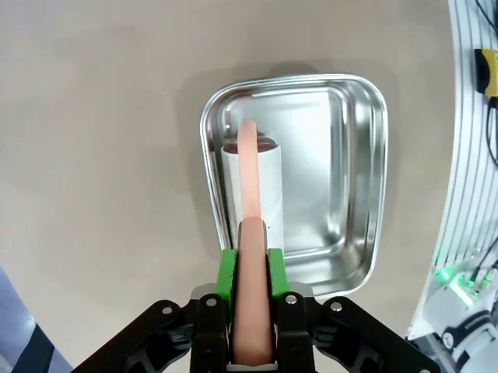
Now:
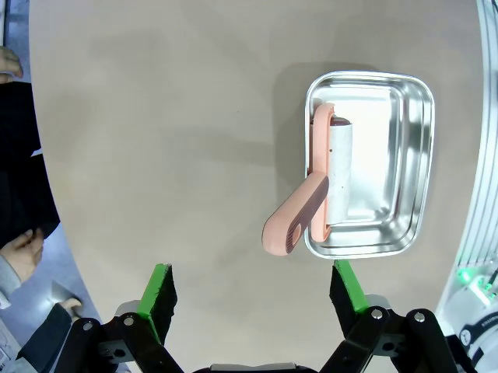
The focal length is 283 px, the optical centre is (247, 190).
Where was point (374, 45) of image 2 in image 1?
[303, 34]
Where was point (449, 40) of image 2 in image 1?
[407, 17]
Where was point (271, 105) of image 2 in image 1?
[176, 128]
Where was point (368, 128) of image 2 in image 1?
[303, 143]
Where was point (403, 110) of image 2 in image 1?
[347, 115]
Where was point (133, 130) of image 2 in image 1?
[39, 171]
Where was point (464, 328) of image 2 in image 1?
[446, 331]
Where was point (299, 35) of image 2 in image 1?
[202, 35]
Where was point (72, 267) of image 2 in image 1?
hidden
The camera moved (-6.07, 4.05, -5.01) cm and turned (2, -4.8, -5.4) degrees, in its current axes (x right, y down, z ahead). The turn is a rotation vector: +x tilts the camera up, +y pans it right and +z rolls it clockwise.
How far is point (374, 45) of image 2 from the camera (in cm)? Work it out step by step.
In image 1: (303, 34)
Lens distortion: too large to triangulate
Depth by eye ≈ 25.1 cm
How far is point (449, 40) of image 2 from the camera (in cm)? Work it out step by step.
In image 1: (407, 17)
Lens distortion: too large to triangulate
Depth by eye ≈ 23.3 cm
